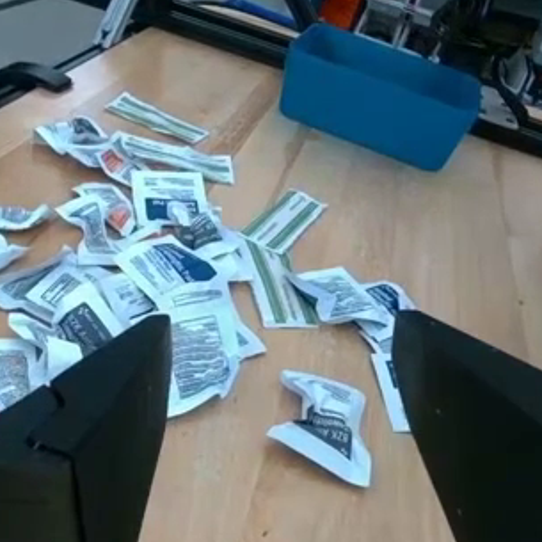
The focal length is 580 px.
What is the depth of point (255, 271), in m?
0.364
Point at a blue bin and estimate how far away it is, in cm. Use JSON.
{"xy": [382, 91], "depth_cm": 52.3}
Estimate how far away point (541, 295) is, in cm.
42.3
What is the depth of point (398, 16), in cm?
217.8
